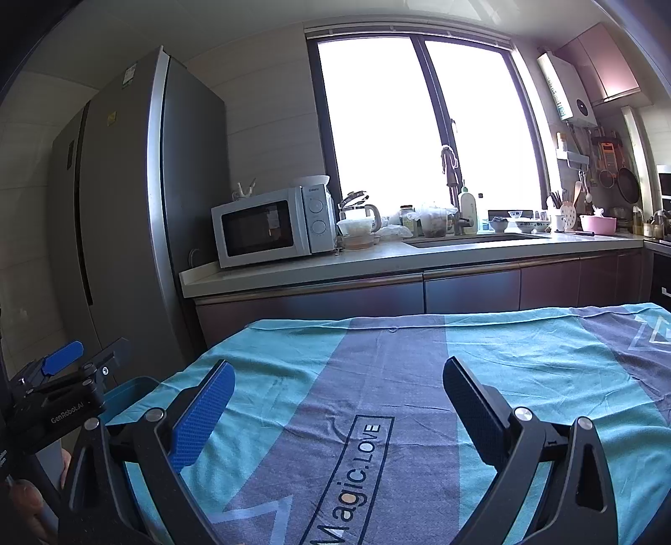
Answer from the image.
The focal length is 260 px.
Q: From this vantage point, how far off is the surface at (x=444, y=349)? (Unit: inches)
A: 13.3 in
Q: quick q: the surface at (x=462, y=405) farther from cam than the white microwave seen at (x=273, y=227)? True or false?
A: false
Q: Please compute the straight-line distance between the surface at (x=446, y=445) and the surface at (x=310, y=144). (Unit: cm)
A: 131.4 cm
